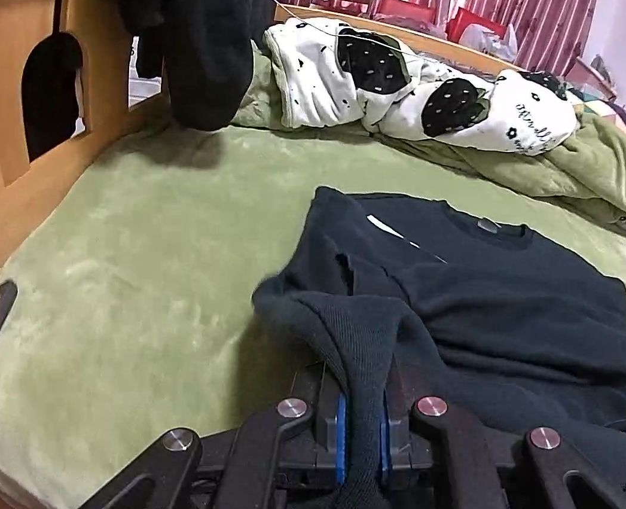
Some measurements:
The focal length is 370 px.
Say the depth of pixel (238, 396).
27.2 centimeters

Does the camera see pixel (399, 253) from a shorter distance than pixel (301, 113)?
Yes

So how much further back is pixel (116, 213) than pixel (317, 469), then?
35.4 centimeters

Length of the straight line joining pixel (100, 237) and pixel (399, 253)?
35.3 centimeters

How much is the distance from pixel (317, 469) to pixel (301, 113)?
69.7 centimeters

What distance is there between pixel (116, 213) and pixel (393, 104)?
59.2 centimeters

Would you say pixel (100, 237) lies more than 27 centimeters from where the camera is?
Yes

